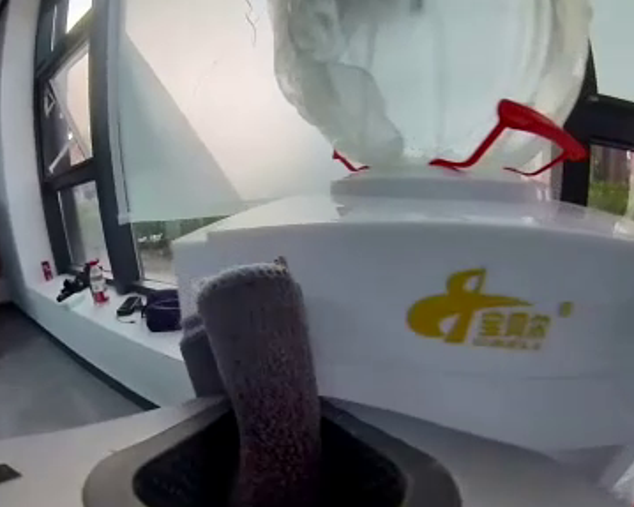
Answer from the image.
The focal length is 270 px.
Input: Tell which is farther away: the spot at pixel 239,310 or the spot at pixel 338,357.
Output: the spot at pixel 338,357
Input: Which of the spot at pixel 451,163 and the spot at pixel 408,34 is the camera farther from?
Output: the spot at pixel 451,163
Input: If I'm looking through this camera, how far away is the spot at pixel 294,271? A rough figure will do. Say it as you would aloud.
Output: eleven centimetres
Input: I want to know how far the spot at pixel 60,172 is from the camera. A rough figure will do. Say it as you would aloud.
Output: one hundred twenty-eight centimetres
